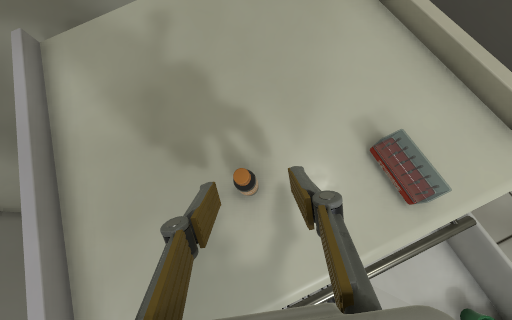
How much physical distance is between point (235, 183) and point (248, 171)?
0.055ft

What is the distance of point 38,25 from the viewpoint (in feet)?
1.319

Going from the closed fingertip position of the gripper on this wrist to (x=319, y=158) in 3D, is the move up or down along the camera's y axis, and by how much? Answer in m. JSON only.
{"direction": "up", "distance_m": 0.031}

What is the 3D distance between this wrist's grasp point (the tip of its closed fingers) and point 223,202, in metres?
0.075

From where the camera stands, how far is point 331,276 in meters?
0.087

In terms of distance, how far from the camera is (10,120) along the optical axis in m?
0.538

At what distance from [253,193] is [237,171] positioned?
45mm

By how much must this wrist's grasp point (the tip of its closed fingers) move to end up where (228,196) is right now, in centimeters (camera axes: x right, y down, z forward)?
(-2.9, 1.2, 6.6)

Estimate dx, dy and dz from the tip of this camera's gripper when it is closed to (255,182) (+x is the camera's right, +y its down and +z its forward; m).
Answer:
(0.002, -0.007, 0.031)

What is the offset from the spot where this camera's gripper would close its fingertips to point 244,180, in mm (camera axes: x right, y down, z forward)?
(-8, -11, 13)

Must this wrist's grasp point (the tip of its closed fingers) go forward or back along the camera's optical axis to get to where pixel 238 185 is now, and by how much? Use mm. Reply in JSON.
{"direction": "forward", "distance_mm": 24}

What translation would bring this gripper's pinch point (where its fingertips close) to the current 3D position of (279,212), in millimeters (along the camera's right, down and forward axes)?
(28, 28, 54)

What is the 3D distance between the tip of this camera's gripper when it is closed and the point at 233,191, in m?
0.071

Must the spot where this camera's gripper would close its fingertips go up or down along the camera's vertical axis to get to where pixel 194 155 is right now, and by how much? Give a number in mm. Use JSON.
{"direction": "up", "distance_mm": 35}

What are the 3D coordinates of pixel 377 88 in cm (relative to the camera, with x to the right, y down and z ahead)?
(15.2, -8.9, 25.7)

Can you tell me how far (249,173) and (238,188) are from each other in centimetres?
2.1

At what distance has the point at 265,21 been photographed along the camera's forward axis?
1.021 ft

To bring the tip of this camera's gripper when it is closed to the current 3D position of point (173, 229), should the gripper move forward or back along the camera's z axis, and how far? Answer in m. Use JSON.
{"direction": "back", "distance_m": 0.050}

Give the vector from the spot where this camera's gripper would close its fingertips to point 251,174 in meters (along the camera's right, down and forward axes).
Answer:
(-0.002, -0.015, 0.027)

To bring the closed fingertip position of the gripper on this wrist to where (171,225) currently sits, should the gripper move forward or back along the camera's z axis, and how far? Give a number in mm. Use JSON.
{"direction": "back", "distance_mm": 46}
